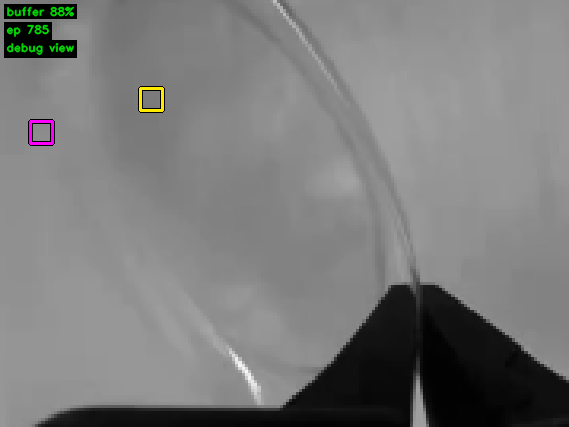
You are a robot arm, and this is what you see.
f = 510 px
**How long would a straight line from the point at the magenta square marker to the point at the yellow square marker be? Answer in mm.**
roughly 71 millimetres

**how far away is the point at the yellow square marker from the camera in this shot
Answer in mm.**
About 280 millimetres.

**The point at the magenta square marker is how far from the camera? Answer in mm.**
Estimated at 306 millimetres.

